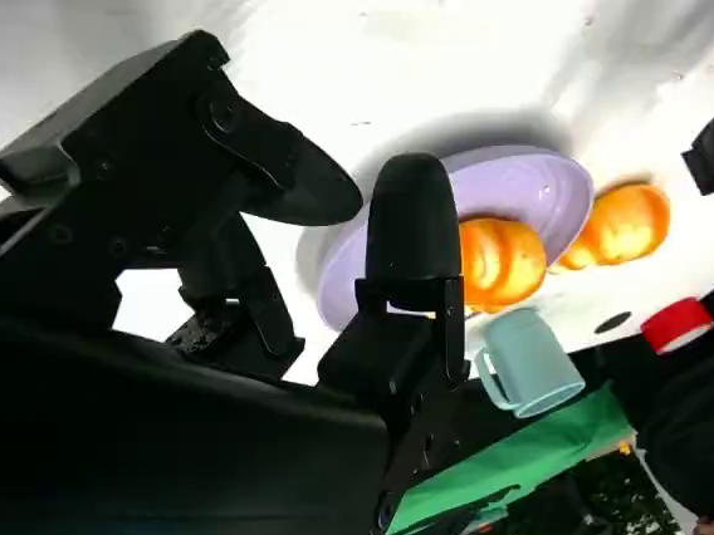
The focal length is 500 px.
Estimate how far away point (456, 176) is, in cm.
28.7
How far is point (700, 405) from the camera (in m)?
0.87
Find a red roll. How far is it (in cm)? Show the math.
Pixel: (684, 320)
Endpoints: (667, 308), (687, 342)
Size in the image = √((687 − 667)² + (342 − 308)²) = 39 px
Real size ≈ 6.2 cm
Depth = focal length × real size / size in the image = 500 × 6.2 / 39 = 79.5 cm
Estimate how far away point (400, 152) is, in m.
0.26
